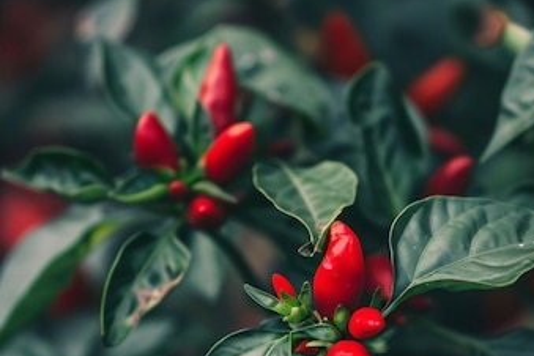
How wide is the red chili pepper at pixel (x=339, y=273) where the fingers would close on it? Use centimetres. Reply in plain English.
The width of the red chili pepper at pixel (x=339, y=273) is 1.2 centimetres.
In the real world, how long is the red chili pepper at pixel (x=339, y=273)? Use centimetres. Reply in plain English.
The actual length of the red chili pepper at pixel (x=339, y=273) is close to 2.3 centimetres.
